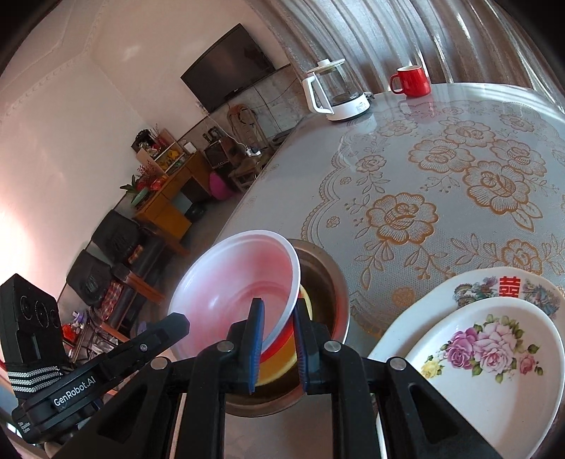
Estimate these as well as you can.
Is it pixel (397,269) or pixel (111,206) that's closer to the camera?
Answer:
pixel (397,269)
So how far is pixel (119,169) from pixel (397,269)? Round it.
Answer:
11 feet
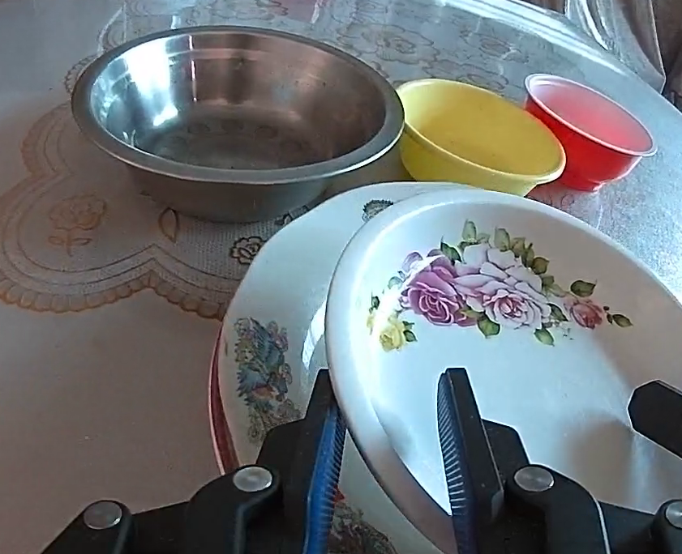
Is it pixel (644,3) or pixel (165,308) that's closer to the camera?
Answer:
pixel (165,308)
